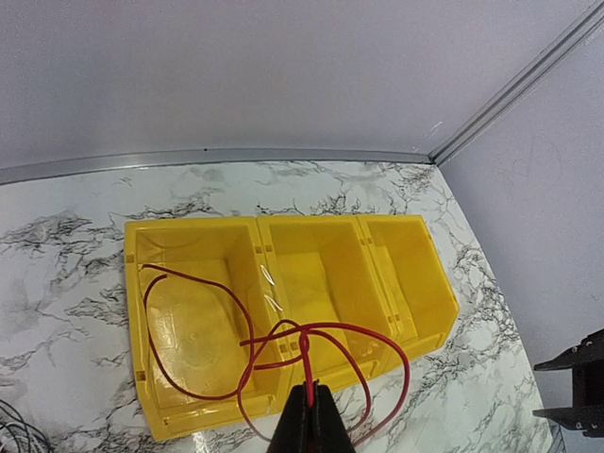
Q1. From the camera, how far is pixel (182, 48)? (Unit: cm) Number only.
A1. 26.1

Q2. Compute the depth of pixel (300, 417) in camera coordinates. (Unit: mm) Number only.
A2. 72

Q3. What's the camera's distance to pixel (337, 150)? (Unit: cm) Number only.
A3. 53.2

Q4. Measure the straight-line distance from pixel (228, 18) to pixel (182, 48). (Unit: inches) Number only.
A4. 2.1

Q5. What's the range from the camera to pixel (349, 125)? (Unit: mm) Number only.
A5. 495

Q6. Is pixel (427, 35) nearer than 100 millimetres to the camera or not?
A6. no

